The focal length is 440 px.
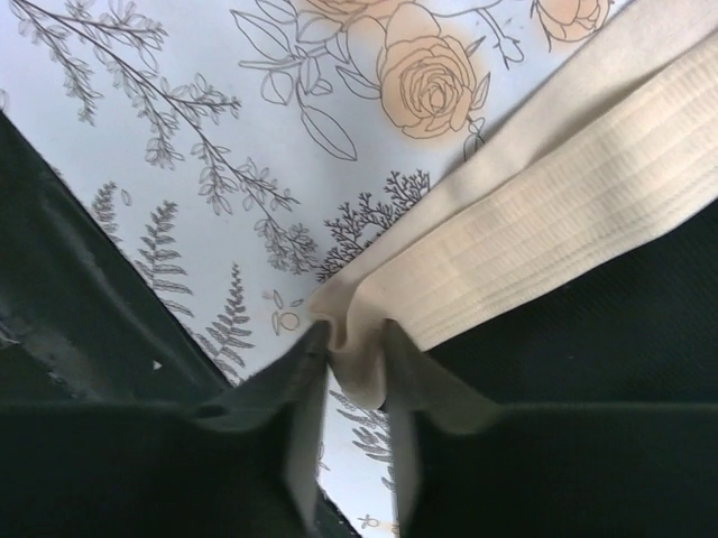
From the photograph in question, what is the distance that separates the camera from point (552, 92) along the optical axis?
0.118 metres

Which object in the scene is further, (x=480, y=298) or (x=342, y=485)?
(x=342, y=485)

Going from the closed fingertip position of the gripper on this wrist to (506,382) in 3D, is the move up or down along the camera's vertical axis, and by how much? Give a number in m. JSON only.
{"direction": "down", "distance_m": 0.019}

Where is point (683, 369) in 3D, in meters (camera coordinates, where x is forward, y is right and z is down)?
(0.143, 0.106, 0.031)

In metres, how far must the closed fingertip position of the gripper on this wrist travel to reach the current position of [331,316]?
0.010

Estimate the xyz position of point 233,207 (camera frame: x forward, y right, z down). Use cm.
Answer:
(14.1, -4.0, -2.1)

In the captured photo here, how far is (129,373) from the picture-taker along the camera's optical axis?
0.588 feet

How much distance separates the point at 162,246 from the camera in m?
0.150

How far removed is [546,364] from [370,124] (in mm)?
97

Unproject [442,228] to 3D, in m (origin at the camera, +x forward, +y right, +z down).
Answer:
(0.134, 0.025, -0.014)

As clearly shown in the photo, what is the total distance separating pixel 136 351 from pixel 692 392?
7.96 inches

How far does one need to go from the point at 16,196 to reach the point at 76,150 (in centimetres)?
3.1

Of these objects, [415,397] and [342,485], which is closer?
[415,397]

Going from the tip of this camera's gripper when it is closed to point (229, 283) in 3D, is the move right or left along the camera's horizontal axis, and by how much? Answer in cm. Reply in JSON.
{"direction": "left", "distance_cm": 4.4}

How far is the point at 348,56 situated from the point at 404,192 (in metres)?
0.041

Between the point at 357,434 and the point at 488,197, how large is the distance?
113mm

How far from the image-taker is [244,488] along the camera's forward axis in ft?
0.175

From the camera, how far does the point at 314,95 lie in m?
0.124

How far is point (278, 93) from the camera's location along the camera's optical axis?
0.407ft

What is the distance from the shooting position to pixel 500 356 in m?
0.149

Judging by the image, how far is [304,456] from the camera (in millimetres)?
81

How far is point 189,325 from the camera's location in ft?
0.540

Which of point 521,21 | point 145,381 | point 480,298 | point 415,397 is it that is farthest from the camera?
point 145,381

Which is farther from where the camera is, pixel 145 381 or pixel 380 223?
pixel 145 381

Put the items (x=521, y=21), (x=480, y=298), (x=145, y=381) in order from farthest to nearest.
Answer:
(x=145, y=381) > (x=480, y=298) > (x=521, y=21)

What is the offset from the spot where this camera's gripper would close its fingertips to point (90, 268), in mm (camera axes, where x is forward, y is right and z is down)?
(7, -95, -21)
